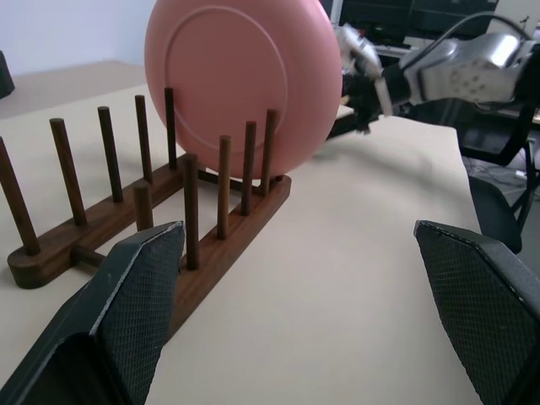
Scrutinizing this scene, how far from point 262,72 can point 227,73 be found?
0.107 ft

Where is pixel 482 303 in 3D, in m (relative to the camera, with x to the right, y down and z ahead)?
(0.045, 0.021, 0.071)

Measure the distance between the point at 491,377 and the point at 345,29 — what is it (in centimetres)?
39.2

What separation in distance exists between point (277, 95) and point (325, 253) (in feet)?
0.43

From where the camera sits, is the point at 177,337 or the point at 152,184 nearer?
the point at 177,337

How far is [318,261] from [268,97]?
13.6cm

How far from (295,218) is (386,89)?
0.21m

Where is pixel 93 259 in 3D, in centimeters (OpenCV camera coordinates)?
(-11.6, 3.7, 22.1)

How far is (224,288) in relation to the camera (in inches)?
8.85

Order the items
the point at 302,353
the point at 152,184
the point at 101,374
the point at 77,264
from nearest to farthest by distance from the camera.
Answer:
1. the point at 101,374
2. the point at 302,353
3. the point at 77,264
4. the point at 152,184

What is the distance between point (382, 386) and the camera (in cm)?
17.5

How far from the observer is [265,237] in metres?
0.28

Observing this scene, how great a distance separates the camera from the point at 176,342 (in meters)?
0.18

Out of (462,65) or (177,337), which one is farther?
(462,65)

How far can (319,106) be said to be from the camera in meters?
0.26

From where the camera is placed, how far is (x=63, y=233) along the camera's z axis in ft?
0.76

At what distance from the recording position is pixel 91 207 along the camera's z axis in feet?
0.85

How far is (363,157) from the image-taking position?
449mm

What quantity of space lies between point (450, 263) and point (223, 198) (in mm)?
162

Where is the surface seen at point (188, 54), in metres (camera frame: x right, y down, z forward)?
(-0.067, -0.125, 0.280)

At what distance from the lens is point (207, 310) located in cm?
20.7

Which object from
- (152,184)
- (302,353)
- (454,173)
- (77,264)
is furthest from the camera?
(454,173)
